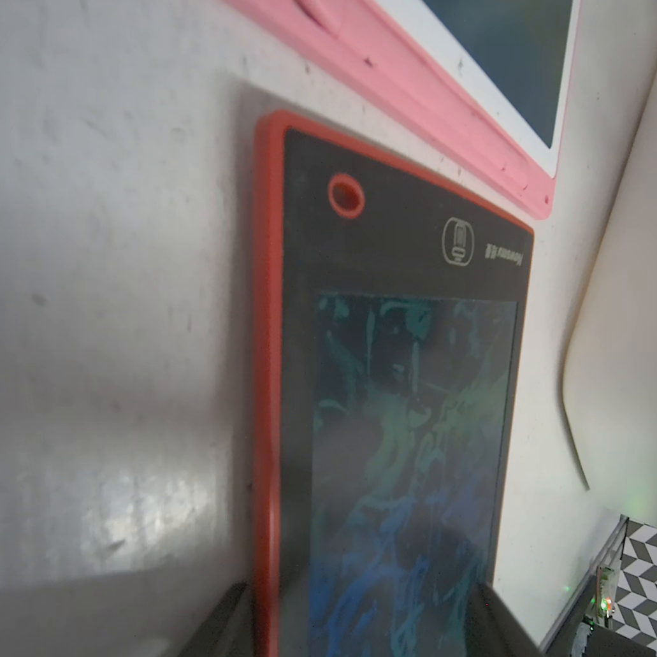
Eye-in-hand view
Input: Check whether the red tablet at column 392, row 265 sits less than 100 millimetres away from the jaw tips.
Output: Yes.
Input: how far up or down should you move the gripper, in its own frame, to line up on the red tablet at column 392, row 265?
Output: Up 64 millimetres.
